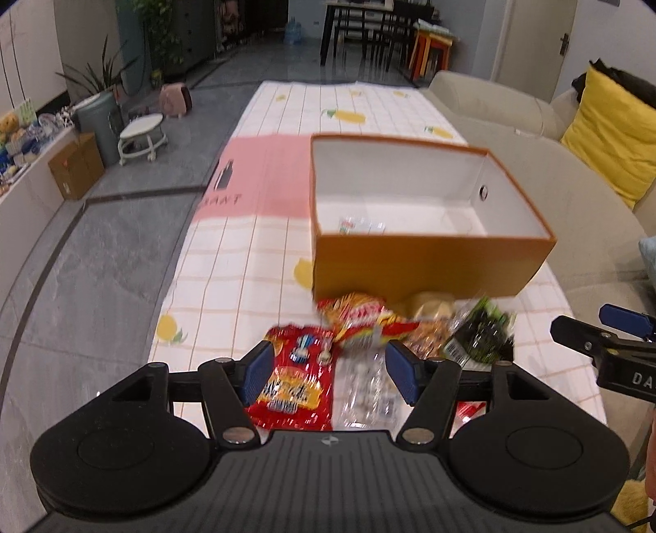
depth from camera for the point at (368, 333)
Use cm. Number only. 27.6
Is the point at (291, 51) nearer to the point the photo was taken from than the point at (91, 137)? No.
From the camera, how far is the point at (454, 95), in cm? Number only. 92.0
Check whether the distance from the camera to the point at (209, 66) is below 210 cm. No.
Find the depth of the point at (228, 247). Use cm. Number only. 40.7
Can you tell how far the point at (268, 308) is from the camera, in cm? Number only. 35.2
